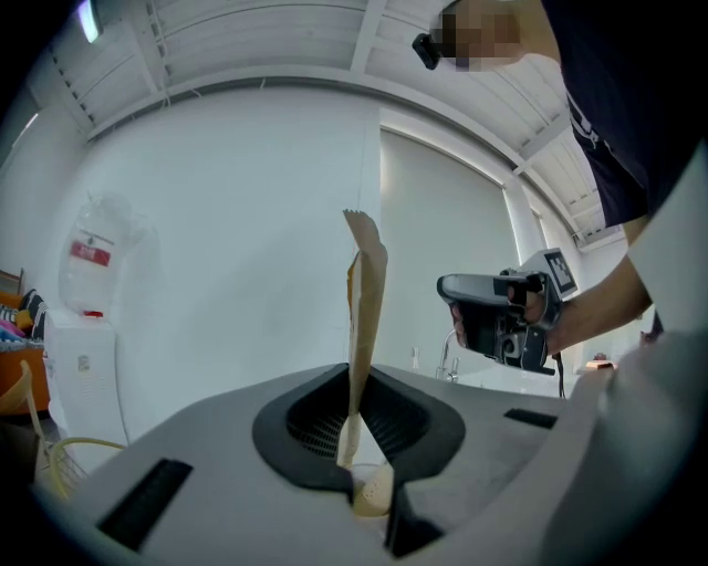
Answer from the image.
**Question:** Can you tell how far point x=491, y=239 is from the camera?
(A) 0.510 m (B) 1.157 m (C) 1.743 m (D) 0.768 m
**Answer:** B

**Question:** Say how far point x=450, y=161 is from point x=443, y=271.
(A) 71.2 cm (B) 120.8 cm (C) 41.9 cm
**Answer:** B

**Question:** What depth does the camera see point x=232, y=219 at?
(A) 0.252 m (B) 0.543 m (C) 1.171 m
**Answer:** B

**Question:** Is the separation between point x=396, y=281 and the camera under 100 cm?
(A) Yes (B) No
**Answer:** A

